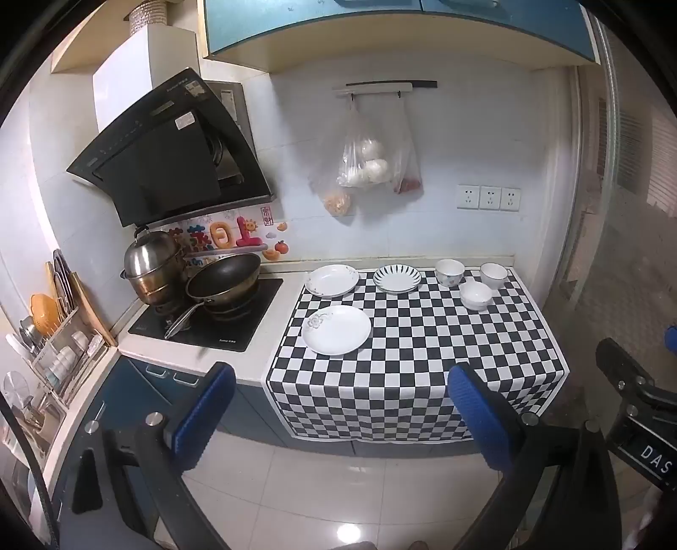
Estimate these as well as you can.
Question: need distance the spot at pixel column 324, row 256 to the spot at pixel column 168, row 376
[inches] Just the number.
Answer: 31.2

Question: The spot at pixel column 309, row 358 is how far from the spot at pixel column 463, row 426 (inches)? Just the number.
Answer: 20.3

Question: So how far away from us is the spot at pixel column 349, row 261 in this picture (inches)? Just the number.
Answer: 40.9

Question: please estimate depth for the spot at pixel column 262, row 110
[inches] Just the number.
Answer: 27.9

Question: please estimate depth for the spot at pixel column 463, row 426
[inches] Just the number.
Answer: 25.5

